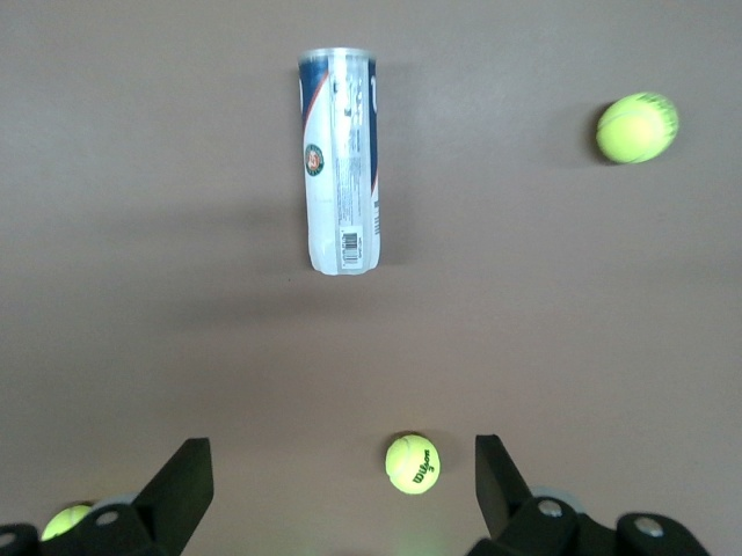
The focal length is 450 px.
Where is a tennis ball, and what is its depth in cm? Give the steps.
Position in the image: (638, 126)
Edge pixels: (622, 98), (652, 157)
Apparent span = √((652 − 622)² + (157 − 98)²) = 66 px
True span ≈ 6.5 cm
Depth = focal length × true span / apparent span = 450 × 6.5 / 66 = 44.3 cm
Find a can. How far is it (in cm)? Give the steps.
Position in the image: (336, 75)
Edge pixels: (336, 48), (343, 273)
Apparent span = √((343 − 336)² + (273 − 48)²) = 225 px
True span ≈ 21.3 cm
Depth = focal length × true span / apparent span = 450 × 21.3 / 225 = 42.6 cm
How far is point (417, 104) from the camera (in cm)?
47.0
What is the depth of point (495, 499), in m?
0.126
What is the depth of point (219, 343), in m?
0.550
